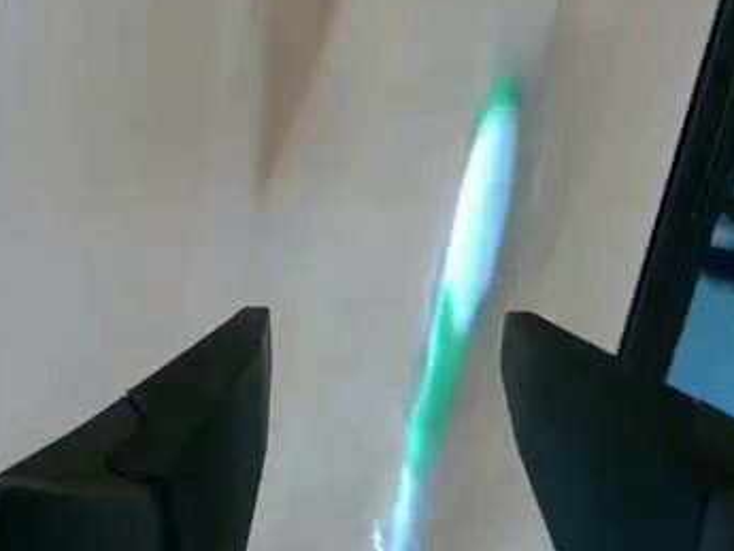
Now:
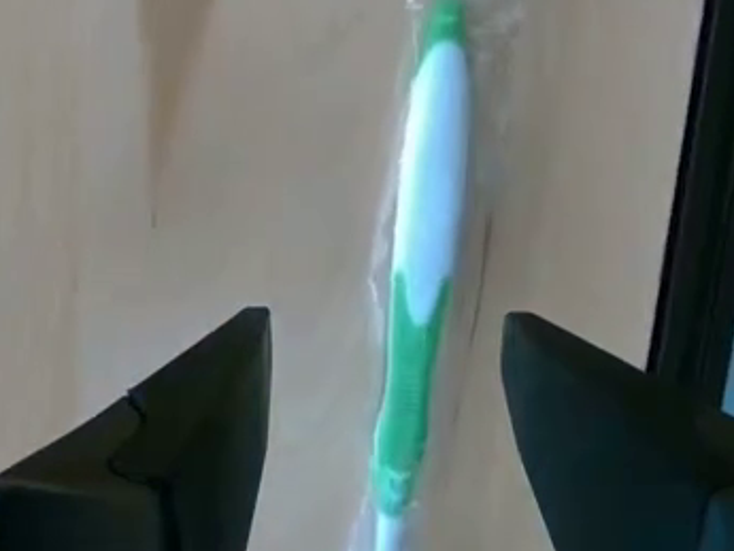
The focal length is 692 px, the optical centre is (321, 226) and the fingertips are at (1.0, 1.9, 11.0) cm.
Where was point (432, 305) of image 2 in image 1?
[471, 317]
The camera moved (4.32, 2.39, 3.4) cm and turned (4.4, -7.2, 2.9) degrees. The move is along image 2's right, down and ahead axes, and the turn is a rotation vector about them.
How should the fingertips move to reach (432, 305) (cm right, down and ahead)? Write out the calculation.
Match in image 1: (471, 317)
Lens distortion: small
With the camera's turn undone = (471, 317) rotated by (-4.4, 7.2, -2.9) degrees = (574, 366)
Shift in x = 574 − 432 = 142 px
Pixels from centre = 574 − 321 = 253 px
Depth = (focal length × move right − pixels from centre × move ahead) / shift = (692 × 4.32 − 253 × 3.4) / 142 = (2989.44 − 860.2) / 142 = 2129.24 / 142 = 15.0 cm
Right of the camera = (x − centre x) × depth / focal length = (432 − 321) × 15.0 / 692 = 2.4 cm
Down from the camera = (y − centre y) × depth / focal length = (305 − 226) × 15.0 / 692 = 1.7 cm
Offset = (right, down, depth) − fingertips = (2.4, 1.7, 15.0) − (1.0, 1.9, 11.0) = (1.4, -0.2, 4.0) cm
Between the fingers? no
